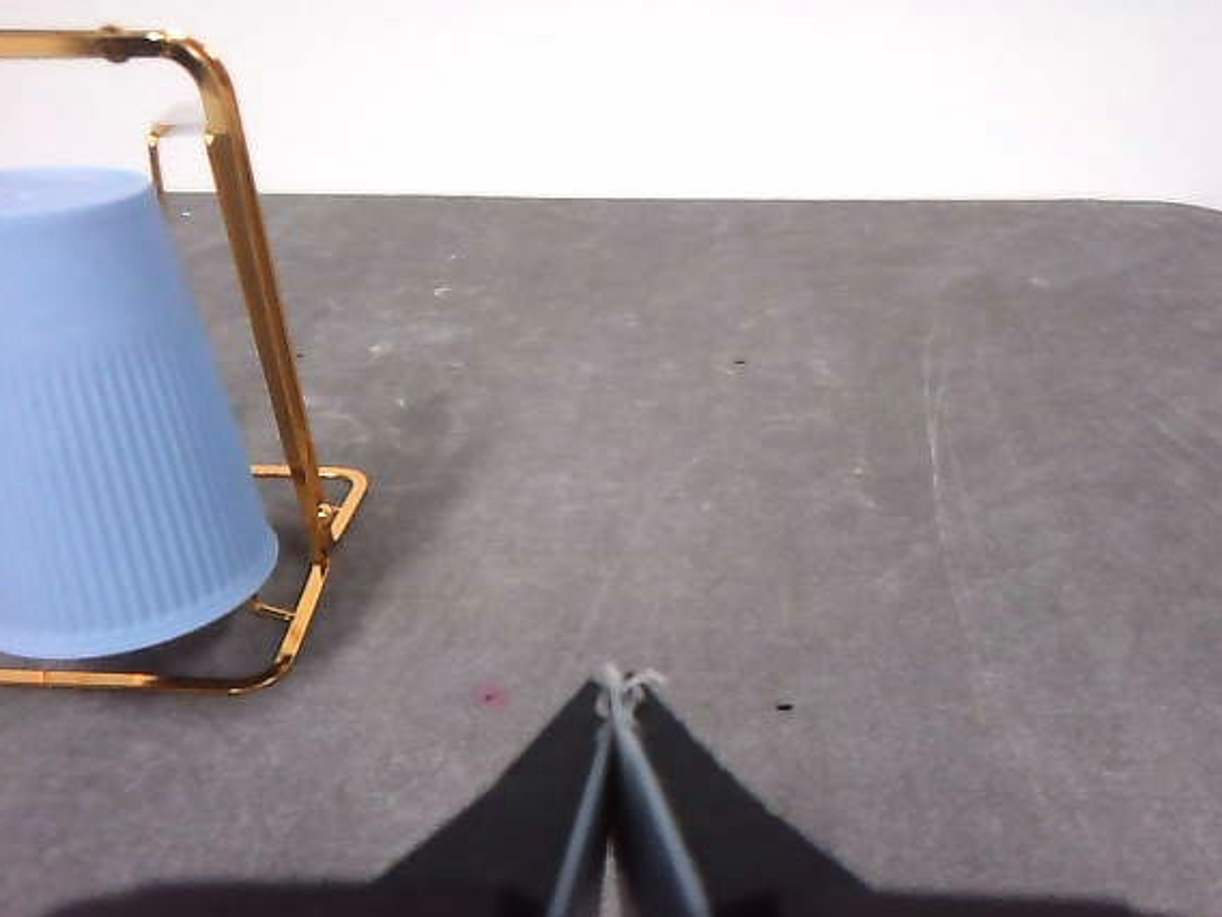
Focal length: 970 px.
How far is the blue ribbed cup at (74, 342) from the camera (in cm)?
24.1
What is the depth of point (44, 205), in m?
0.218
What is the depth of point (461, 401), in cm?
45.0
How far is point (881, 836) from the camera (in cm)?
25.3
